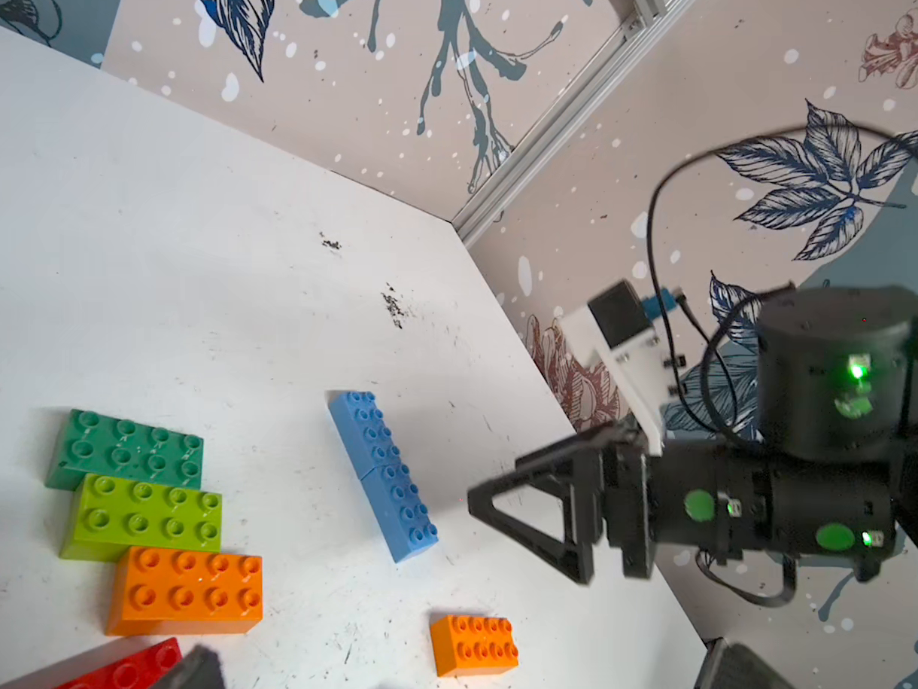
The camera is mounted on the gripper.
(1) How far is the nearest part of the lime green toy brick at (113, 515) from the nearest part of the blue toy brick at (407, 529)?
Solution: 12.3 centimeters.
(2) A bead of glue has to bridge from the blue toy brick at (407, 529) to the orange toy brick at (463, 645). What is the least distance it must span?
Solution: 4.5 centimeters.
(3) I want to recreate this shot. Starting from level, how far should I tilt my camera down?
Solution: 25 deg.
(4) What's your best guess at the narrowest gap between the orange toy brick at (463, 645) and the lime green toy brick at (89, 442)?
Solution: 17.8 centimeters.
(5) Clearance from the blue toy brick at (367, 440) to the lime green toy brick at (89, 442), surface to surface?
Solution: 12.4 centimeters.
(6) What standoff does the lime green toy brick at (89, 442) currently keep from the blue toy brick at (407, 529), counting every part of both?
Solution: 12.6 centimeters.
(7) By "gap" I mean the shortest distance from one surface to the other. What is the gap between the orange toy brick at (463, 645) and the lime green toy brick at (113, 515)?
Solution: 15.7 centimeters.
